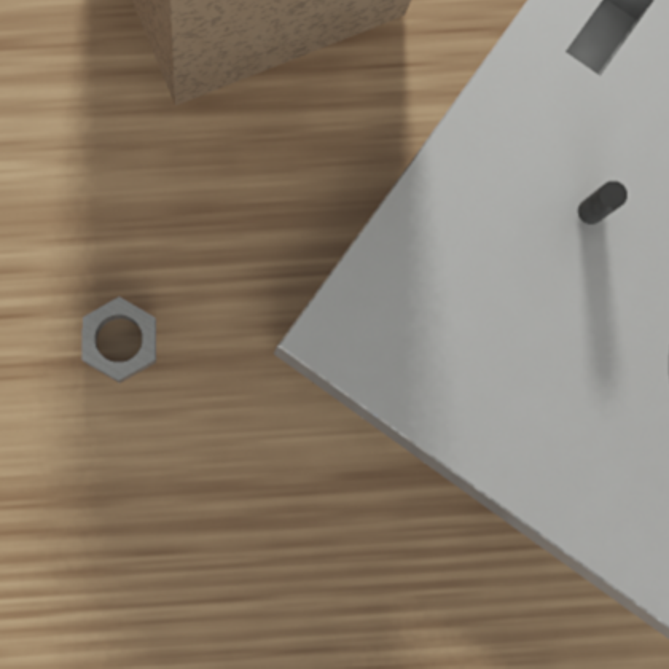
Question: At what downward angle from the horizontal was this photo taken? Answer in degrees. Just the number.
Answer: 82

